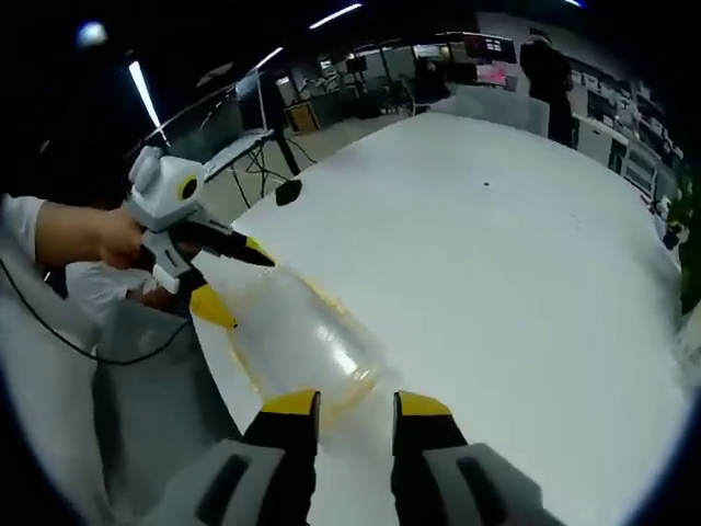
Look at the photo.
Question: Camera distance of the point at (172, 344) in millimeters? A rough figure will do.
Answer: 300 mm.

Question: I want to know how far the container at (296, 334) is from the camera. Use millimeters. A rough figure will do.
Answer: 290 mm.

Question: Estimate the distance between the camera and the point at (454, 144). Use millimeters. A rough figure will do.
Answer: 552 mm.

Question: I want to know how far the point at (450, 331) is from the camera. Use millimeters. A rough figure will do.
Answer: 240 mm.

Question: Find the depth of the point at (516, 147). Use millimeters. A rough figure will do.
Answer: 488 mm.

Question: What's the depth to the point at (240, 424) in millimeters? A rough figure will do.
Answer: 223 mm.

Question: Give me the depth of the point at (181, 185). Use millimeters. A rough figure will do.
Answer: 165 mm.

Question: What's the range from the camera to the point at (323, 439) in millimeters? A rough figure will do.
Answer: 198 mm.

